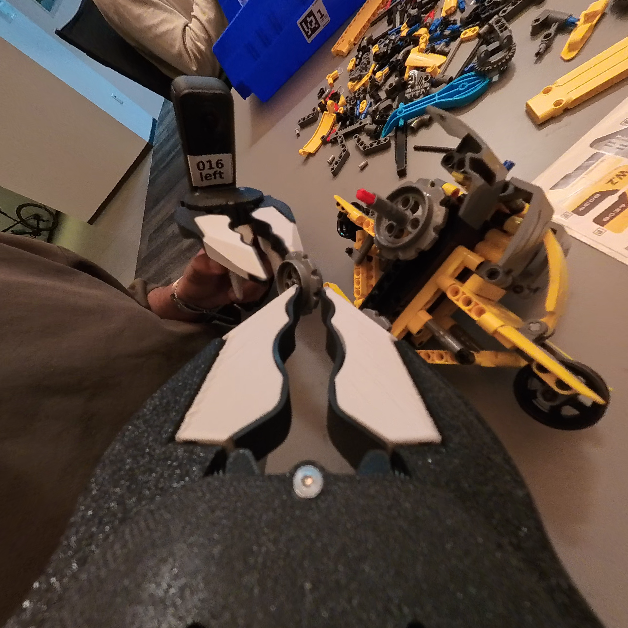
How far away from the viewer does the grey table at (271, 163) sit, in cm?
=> 40 centimetres.
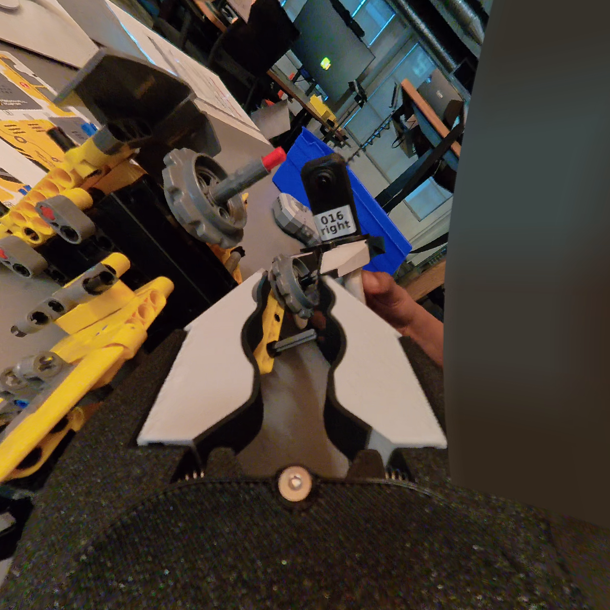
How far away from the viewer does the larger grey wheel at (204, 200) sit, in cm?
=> 9 centimetres.
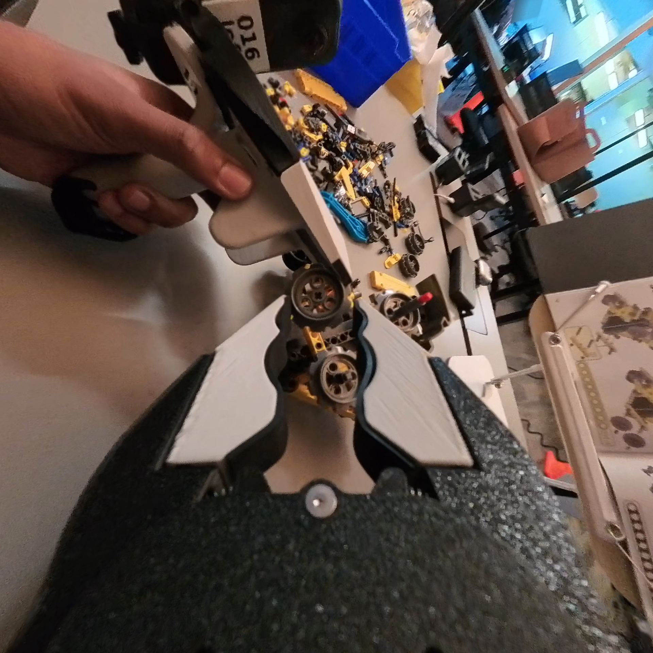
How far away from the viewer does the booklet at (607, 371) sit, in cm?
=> 30 centimetres.
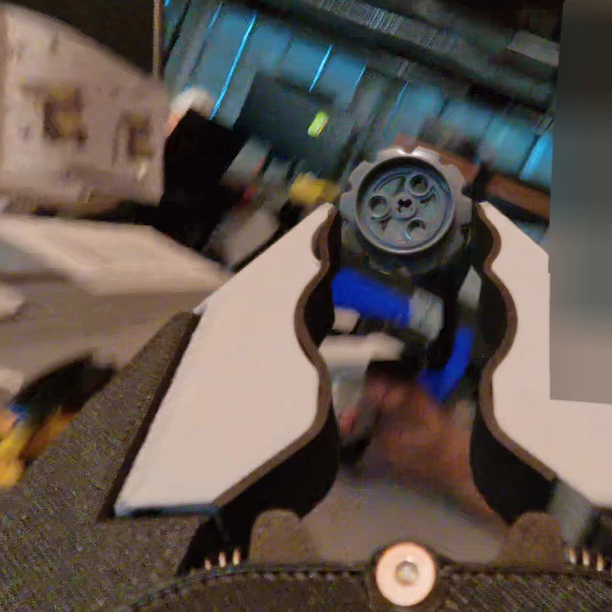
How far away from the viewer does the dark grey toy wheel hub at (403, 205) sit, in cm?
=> 14 centimetres.
